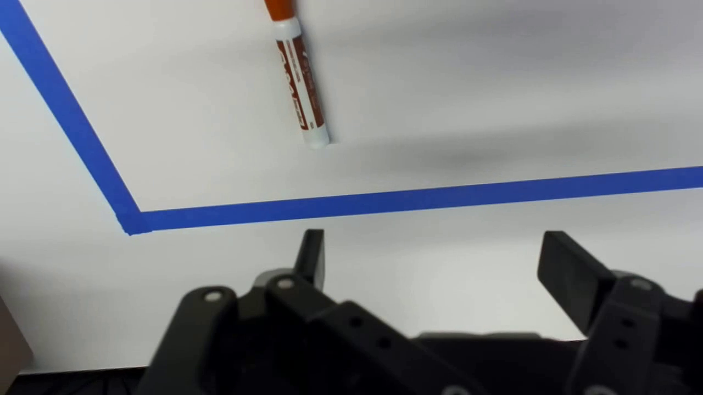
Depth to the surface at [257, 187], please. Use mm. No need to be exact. About 350 millimeters from the camera.
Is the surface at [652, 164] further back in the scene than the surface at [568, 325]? nope
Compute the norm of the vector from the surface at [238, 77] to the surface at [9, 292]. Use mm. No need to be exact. 387 millimeters
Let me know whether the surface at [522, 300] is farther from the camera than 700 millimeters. nope
